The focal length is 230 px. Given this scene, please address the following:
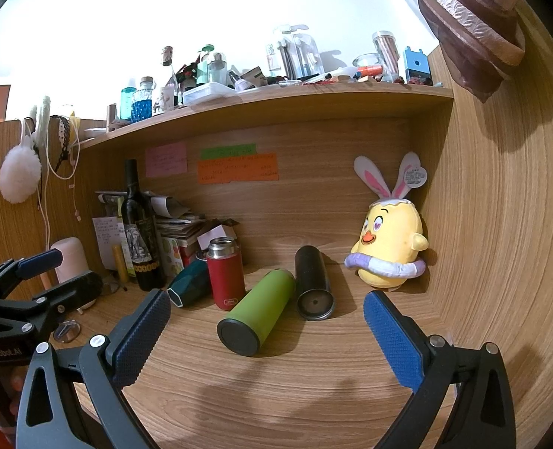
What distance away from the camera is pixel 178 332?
1.060ft

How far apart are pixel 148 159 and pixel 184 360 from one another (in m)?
0.544

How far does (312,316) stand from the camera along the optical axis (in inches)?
14.04

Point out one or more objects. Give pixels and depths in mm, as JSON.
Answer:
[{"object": "red cup", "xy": [225, 274], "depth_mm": 368}, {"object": "green cup", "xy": [257, 311], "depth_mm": 295}, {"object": "black cup", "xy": [313, 282], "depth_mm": 357}, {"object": "dark teal cup", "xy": [189, 282], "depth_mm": 391}, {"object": "yellow chick plush", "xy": [389, 252], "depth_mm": 364}]

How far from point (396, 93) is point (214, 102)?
0.853 ft

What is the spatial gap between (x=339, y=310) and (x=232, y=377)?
0.216 metres

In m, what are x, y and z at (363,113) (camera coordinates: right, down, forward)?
(0.174, -0.220, 0.394)

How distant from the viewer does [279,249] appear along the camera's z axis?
1.872 feet

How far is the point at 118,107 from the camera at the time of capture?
1.361 ft

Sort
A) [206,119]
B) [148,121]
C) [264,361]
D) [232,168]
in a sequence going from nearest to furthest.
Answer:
[264,361] < [148,121] < [206,119] < [232,168]

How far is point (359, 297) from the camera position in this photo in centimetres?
40.0

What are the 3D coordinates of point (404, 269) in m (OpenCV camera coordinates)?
(0.214, 0.073, 0.335)

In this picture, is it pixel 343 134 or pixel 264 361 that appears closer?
pixel 264 361

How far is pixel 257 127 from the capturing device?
1.636 ft

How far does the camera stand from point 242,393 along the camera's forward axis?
0.707 feet

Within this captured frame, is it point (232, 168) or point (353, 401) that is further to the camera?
point (232, 168)

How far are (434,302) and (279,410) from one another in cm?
32.4

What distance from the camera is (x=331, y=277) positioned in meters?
0.485
